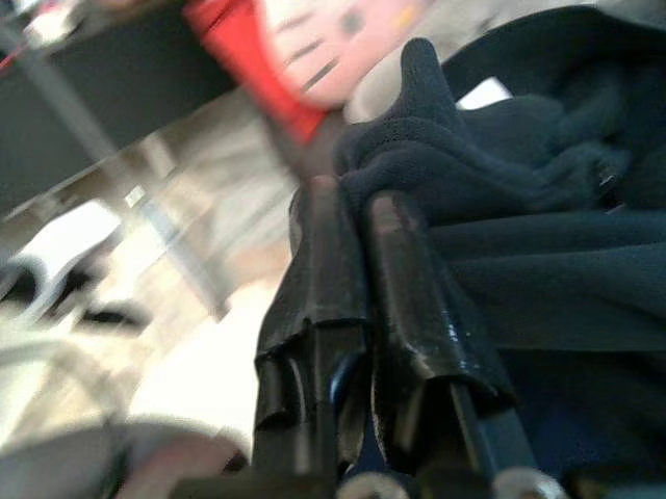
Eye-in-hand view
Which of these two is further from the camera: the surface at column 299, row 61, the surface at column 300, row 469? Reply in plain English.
Looking at the surface at column 299, row 61 and the surface at column 300, row 469, the one further back is the surface at column 299, row 61.

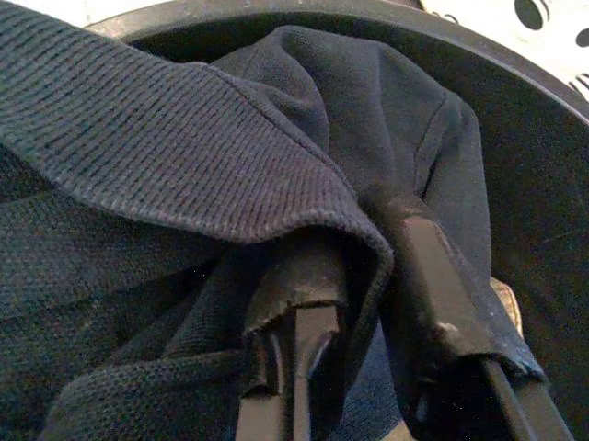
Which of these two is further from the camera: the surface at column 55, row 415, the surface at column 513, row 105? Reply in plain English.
Looking at the surface at column 55, row 415 and the surface at column 513, row 105, the one further back is the surface at column 513, row 105.

